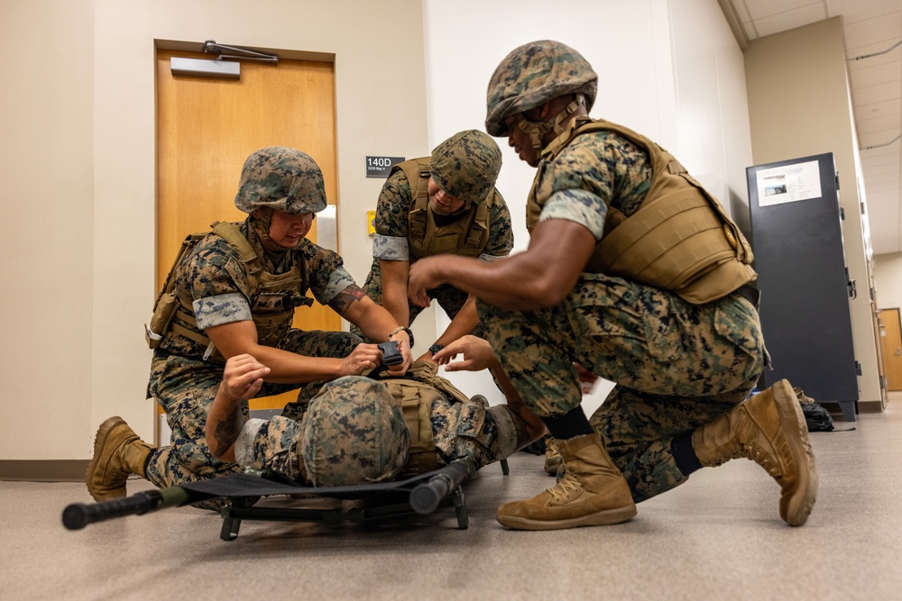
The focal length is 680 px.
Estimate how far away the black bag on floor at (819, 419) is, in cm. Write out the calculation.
Opposite edges: (801, 404), (833, 430)
True size ≈ 25.1 cm
Size in pixels = √((833 - 801)² + (430 - 404)²) = 41 px
Distance = focal length · true size / size in pixels = 680 · 25.1 / 41 = 416.3 cm
